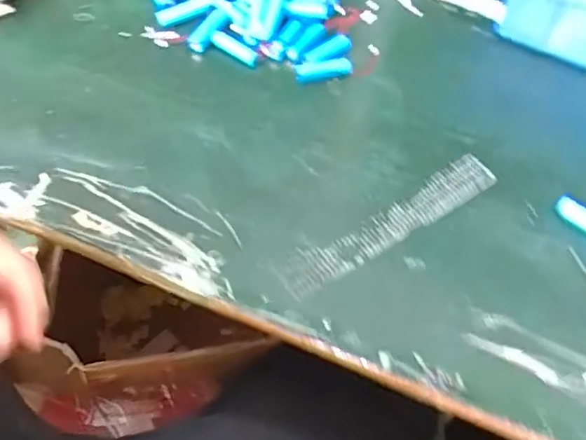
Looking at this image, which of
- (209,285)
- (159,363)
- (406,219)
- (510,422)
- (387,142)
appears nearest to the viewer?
(510,422)

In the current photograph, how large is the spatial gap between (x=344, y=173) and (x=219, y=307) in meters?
0.155

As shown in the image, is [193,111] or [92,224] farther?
[193,111]

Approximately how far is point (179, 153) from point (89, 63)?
130mm

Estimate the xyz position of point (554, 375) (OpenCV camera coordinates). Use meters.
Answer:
(0.171, 0.102, 0.365)

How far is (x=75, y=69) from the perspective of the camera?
50.1cm

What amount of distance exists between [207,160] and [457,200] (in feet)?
0.684

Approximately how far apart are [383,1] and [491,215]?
0.268 meters

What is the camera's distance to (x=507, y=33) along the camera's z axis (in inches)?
21.50

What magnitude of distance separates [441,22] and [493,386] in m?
0.372

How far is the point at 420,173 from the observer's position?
0.463m

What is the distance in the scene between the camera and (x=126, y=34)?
21.31 inches

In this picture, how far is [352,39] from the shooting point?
1.745 ft

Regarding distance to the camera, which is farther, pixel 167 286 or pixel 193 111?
pixel 193 111

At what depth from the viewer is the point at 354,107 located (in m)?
0.502

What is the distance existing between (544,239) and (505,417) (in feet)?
0.491

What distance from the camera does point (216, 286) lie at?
1.269 feet

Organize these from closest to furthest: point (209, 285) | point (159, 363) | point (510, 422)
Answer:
point (510, 422) < point (209, 285) < point (159, 363)

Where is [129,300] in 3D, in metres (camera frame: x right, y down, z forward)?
(-0.337, 0.165, 1.146)

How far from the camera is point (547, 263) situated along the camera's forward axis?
42.1 centimetres

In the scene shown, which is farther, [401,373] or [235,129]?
[235,129]

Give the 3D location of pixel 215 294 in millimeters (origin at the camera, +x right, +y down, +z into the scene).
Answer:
(-54, 52, 387)

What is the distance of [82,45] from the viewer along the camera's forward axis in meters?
0.528
